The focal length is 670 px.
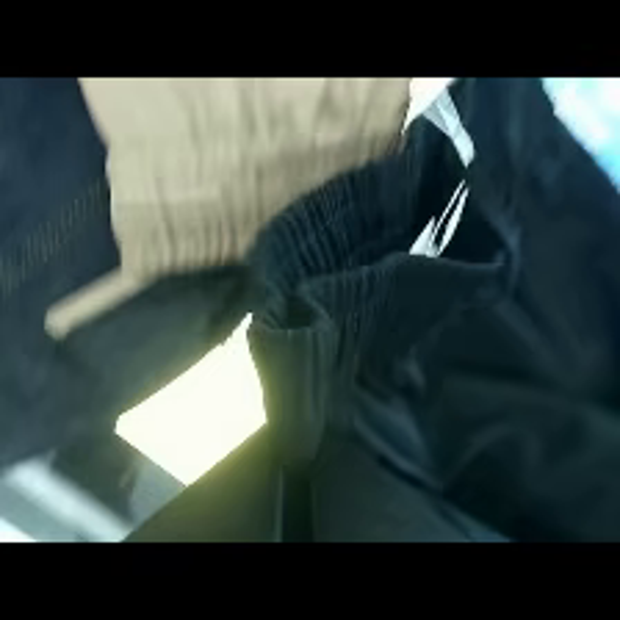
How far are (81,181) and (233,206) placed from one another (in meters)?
0.067

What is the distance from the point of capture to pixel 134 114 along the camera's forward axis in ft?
0.894

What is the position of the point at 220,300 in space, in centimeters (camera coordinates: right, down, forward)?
(-3.3, -1.0, 32.3)

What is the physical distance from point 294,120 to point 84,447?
0.180 meters

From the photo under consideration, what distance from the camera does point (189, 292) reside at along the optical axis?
0.317 meters

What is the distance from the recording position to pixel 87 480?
31.7 centimetres

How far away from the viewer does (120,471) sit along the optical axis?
0.322 metres

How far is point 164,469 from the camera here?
32.7 cm

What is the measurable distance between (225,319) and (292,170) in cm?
8.2

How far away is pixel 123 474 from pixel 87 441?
2.4cm

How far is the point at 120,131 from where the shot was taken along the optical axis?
0.273m

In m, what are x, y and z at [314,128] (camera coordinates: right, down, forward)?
(0.011, -0.083, 0.287)

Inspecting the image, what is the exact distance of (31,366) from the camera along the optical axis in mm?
308

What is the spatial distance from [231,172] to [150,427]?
0.130 metres

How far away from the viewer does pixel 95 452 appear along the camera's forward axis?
1.047ft

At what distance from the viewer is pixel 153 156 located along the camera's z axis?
0.278 meters

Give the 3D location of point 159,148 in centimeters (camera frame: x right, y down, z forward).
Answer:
(-5.4, -7.2, 27.7)

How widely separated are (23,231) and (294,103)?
0.432 feet
